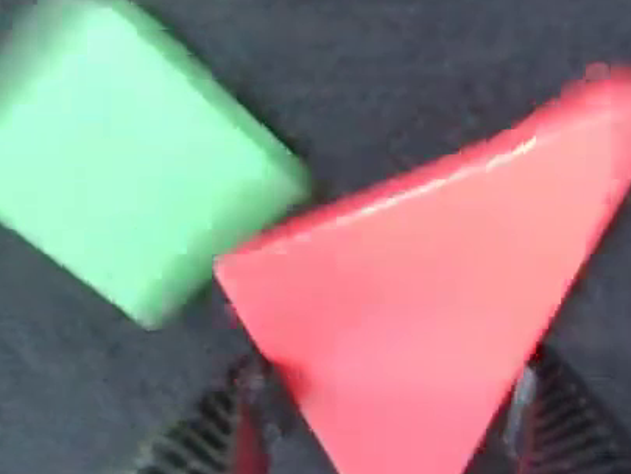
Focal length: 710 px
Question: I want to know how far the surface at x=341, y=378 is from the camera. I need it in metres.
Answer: 0.117 metres

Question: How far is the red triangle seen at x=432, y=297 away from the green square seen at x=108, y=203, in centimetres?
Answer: 5.0 centimetres

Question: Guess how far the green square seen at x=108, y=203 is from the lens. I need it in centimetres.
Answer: 10.6 centimetres

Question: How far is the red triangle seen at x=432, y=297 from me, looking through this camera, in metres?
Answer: 0.106 metres

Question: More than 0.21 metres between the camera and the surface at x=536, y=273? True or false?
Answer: false

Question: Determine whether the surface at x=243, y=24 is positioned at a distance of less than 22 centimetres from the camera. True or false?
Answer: true

